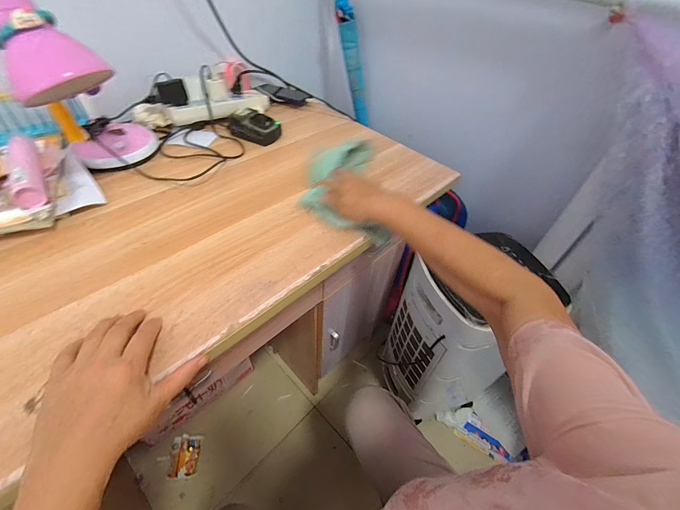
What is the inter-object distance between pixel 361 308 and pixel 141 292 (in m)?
0.50

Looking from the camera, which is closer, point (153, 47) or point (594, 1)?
point (594, 1)

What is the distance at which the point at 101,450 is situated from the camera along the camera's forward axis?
0.24m

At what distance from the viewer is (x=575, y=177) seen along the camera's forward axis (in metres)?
0.58

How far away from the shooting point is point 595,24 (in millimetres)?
504

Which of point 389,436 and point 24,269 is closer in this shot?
point 24,269

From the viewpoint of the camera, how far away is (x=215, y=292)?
38.5 cm

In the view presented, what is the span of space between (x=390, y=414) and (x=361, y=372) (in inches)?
19.82

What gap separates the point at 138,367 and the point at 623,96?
0.73 m

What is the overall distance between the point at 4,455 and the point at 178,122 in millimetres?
594

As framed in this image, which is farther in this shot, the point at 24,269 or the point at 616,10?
the point at 616,10

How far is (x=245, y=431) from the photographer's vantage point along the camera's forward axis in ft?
2.94

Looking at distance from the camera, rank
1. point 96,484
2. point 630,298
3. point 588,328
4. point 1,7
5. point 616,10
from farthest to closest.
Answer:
point 588,328 → point 630,298 → point 616,10 → point 1,7 → point 96,484

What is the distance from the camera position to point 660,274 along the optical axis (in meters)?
0.51

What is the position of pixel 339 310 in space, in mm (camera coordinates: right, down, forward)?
(-1, 125, 674)

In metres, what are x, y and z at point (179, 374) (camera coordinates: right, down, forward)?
(-0.162, 0.121, 0.304)

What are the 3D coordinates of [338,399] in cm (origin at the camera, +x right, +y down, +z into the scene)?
(-0.5, 46.3, 96.5)

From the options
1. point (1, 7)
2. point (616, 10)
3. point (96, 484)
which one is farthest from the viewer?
point (616, 10)

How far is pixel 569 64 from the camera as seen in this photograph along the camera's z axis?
22.10 inches

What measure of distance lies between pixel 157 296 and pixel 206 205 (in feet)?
0.61

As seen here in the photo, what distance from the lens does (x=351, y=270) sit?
1.952ft

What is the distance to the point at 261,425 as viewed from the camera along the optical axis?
920 mm

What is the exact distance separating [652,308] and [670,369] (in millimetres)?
159
